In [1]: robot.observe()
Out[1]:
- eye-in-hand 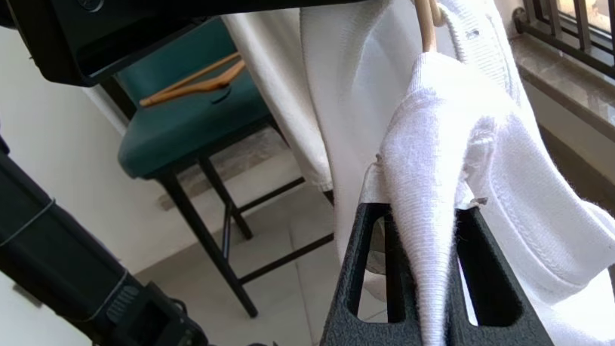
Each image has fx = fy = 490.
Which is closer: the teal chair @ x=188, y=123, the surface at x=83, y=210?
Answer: It's the teal chair @ x=188, y=123.
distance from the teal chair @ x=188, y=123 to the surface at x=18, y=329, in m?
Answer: That's roughly 0.7 metres.
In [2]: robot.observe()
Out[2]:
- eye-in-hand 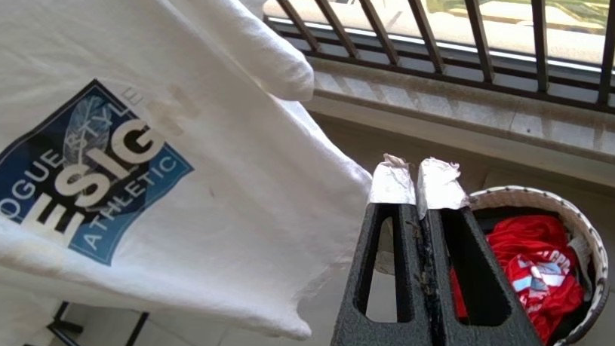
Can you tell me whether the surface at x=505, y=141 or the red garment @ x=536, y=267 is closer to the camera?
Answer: The red garment @ x=536, y=267.
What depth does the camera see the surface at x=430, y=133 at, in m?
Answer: The surface at x=430, y=133 sits about 1.3 metres away.
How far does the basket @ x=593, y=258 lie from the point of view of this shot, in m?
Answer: 0.9 metres, roughly.
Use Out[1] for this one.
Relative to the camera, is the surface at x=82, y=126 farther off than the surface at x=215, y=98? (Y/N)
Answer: Y
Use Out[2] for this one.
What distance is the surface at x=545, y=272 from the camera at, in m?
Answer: That's 0.9 metres.
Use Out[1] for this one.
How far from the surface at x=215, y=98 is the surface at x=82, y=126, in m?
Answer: Roughly 0.5 metres.
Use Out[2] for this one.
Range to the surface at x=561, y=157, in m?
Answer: Its depth is about 1.1 metres.
